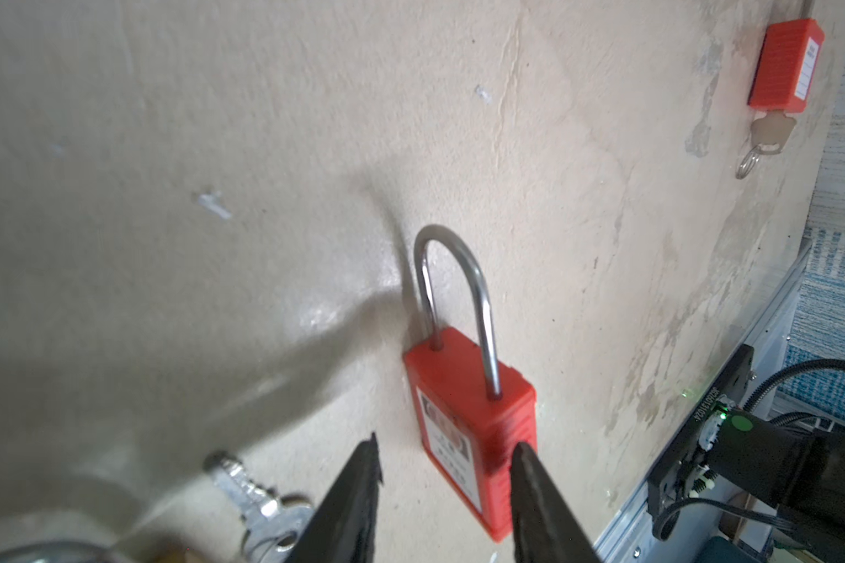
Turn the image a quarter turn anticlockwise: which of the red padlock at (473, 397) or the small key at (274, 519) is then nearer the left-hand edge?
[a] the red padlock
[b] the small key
[a] the red padlock
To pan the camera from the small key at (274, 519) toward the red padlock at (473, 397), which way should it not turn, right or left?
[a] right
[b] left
[b] left
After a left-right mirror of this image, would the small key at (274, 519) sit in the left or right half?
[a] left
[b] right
[b] right
